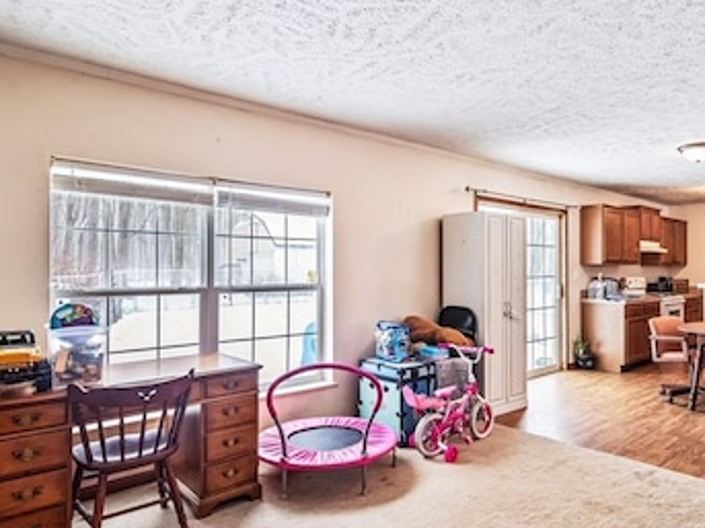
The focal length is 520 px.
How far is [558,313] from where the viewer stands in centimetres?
657

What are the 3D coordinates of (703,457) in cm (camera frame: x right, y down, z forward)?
(246, 134, 335)

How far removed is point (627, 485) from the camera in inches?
116

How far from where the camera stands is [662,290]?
748 cm

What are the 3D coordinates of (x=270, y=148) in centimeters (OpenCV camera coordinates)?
(-56, -83, 388)

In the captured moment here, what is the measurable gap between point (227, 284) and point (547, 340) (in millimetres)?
4482

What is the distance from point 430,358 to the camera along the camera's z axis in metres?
4.04

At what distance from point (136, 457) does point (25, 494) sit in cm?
43

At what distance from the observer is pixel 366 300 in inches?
172

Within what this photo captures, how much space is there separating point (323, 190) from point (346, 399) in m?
1.69

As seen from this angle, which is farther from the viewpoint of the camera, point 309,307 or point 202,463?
point 309,307

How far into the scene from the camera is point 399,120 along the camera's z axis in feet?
13.2

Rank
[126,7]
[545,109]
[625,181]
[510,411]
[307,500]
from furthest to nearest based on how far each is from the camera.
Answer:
1. [625,181]
2. [510,411]
3. [545,109]
4. [307,500]
5. [126,7]

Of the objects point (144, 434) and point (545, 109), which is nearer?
point (144, 434)

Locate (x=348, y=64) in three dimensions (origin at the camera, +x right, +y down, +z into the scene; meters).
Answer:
(0.00, -1.13, 3.00)

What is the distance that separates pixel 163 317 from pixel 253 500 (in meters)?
1.28

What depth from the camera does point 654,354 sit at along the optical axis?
5.32 metres

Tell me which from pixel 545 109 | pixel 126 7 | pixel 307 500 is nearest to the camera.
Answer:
pixel 126 7

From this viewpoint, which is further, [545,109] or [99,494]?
[545,109]

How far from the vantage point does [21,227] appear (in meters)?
3.01

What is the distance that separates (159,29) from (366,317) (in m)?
2.54

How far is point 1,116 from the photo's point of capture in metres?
2.96

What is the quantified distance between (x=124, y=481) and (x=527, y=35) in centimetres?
337
